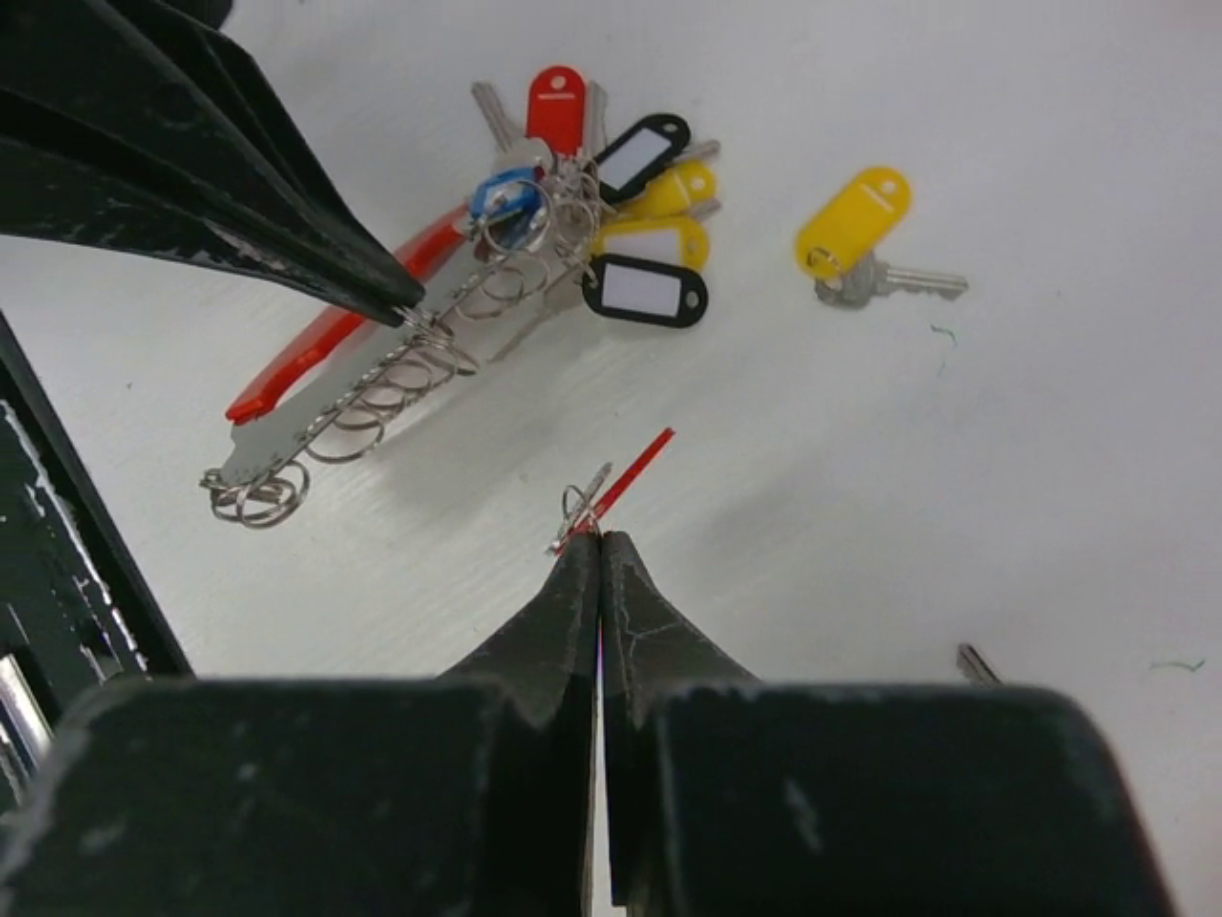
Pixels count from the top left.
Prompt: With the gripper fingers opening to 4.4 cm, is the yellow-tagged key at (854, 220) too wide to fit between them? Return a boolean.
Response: false

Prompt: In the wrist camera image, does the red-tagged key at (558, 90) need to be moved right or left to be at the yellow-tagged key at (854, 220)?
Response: right

